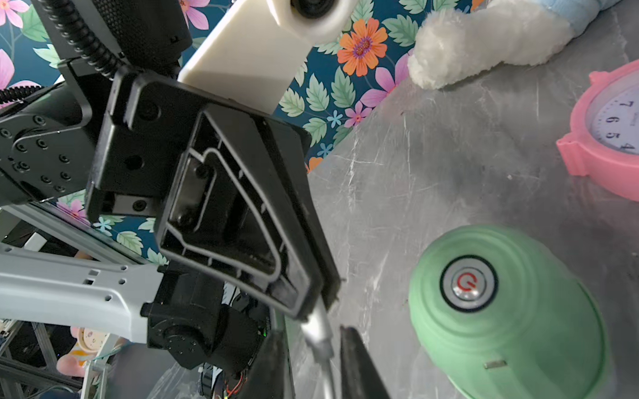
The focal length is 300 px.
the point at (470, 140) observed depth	0.36 meters
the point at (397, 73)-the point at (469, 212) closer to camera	The point at (469, 212)
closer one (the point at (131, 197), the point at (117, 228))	The point at (131, 197)
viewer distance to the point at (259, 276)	0.10 meters
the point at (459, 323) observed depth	0.16 meters
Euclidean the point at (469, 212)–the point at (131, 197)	0.30 meters
